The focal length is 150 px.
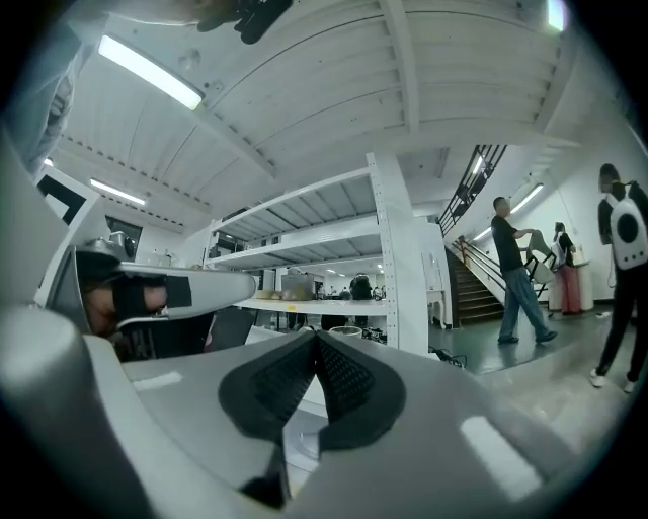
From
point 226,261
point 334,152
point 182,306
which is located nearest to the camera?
point 182,306

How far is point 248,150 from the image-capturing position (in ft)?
5.180

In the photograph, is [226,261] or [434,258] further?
[434,258]

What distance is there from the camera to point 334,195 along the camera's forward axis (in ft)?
3.784

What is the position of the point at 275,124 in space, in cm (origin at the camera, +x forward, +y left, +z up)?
(136.5, 51.1, 148.7)

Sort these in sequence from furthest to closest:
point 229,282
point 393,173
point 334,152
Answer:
1. point 334,152
2. point 393,173
3. point 229,282

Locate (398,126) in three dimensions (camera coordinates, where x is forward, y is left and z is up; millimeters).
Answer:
(1343, -892, 1512)

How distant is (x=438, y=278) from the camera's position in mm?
2435

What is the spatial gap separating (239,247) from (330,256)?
17.996 feet

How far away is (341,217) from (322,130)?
1.086m

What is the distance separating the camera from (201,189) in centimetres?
227.0

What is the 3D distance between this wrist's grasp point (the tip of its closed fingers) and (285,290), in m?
1.275

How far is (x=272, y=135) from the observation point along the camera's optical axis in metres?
1.507

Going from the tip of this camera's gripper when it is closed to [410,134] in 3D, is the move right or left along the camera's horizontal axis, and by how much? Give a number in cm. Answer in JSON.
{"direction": "right", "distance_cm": 98.1}

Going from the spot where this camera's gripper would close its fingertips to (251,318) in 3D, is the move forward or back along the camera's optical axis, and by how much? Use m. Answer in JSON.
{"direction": "forward", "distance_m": 0.699}

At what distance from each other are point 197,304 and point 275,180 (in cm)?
238.1

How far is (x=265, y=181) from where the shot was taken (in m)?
2.294

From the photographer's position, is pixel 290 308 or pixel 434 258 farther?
pixel 434 258

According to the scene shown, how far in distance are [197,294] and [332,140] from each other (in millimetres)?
2128

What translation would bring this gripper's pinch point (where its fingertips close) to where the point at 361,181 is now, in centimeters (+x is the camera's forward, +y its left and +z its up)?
(89.0, -29.2, 57.8)

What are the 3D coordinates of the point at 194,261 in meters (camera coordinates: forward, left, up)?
(3.906, 3.874, -0.137)

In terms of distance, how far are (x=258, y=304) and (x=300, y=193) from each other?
881 millimetres

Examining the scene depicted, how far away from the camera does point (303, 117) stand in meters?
1.310

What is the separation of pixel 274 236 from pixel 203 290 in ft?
6.475

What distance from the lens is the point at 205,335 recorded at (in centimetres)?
10.6

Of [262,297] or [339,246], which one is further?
[262,297]

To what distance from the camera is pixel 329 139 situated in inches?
63.26
